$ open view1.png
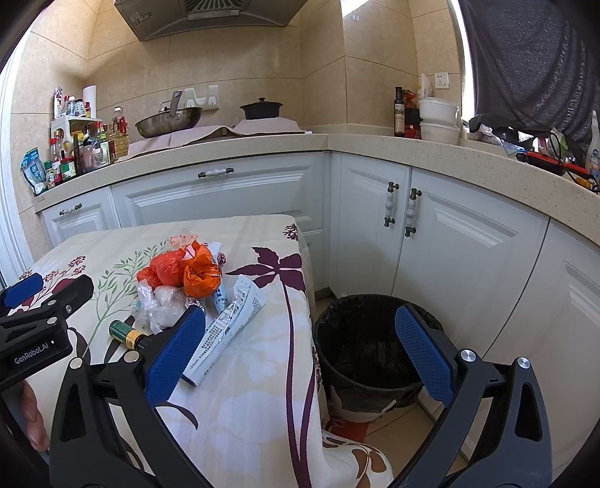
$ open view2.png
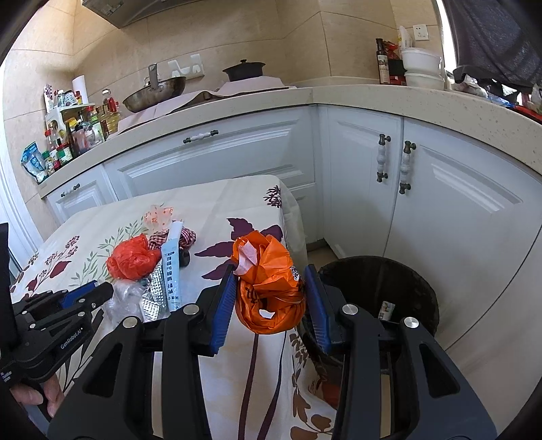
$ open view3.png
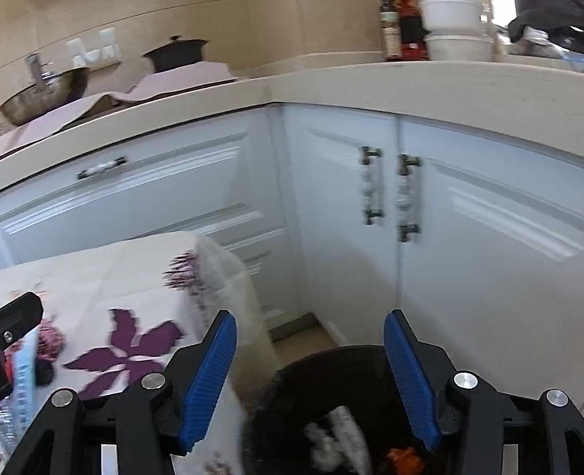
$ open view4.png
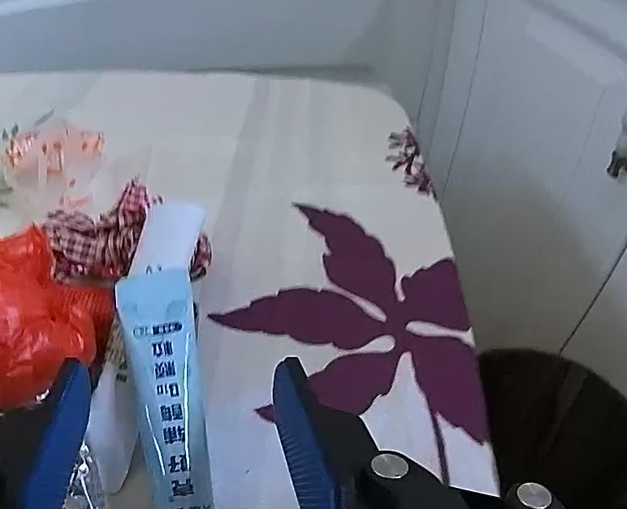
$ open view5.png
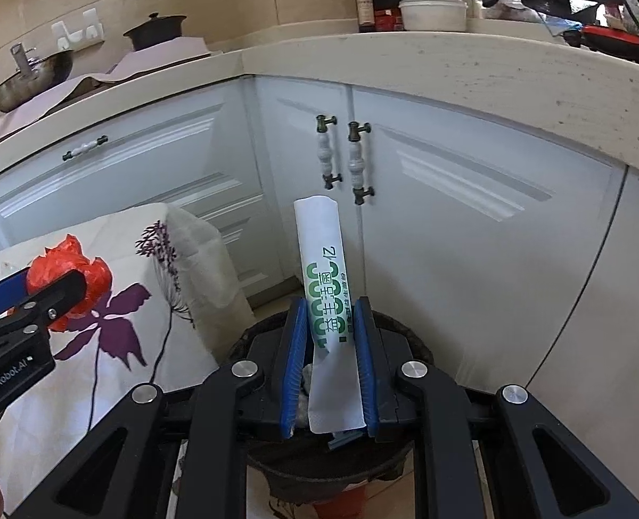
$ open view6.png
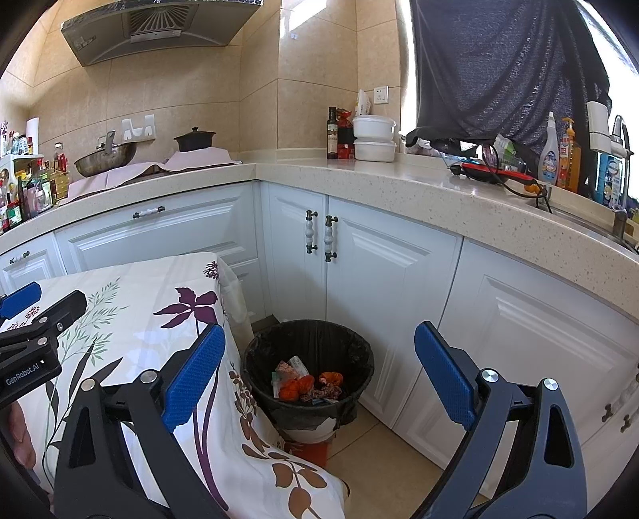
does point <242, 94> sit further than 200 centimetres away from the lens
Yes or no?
no
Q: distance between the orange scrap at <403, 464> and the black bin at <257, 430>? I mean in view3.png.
22.3 centimetres
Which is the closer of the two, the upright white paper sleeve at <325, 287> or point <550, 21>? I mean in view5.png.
the upright white paper sleeve at <325, 287>
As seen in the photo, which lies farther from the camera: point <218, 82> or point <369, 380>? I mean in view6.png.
point <218, 82>
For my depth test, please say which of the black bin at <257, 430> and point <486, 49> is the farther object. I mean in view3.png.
point <486, 49>
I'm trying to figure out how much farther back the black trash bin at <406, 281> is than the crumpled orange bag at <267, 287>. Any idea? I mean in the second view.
27.4 centimetres
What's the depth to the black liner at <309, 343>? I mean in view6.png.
61.4 centimetres
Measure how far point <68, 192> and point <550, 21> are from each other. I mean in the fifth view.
117.2 centimetres
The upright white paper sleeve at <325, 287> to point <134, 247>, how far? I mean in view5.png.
31.6 centimetres
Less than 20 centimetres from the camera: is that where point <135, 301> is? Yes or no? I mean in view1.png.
no
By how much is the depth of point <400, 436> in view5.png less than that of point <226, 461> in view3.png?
19.1 centimetres
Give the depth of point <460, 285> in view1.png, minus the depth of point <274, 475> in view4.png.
26.2 centimetres
